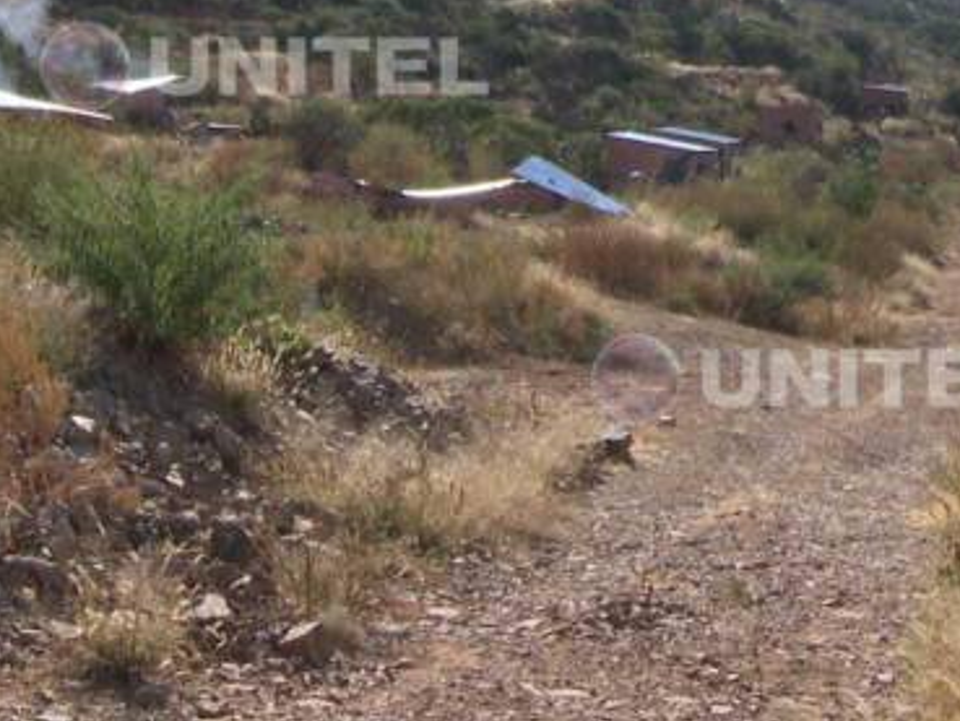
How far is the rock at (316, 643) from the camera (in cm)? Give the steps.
Edge pixels: (277, 644), (347, 644)
True size: about 26.1 cm
Size in pixels = 347 - 277 = 70 px
Focal length: about 1730 px
Distance from the camera = focal length * true size / size in pixels = 1730 * 26.1 / 70 = 645.0 cm
